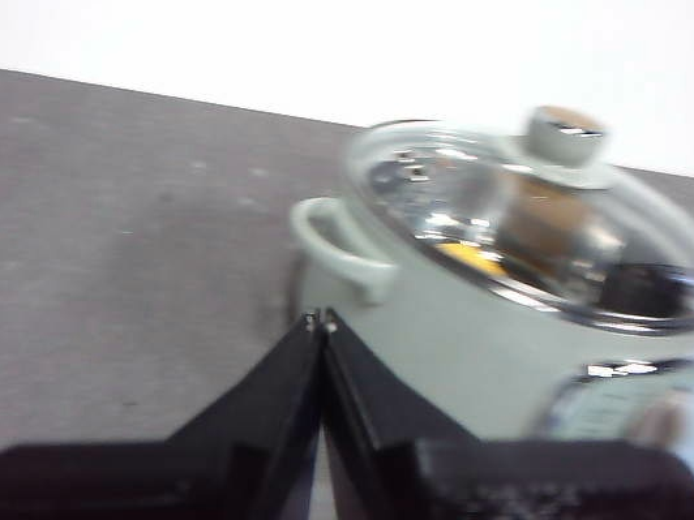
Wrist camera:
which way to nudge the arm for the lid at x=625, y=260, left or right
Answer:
right
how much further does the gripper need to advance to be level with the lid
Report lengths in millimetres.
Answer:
265 millimetres
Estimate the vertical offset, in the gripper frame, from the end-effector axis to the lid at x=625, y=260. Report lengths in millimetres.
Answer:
109 millimetres down
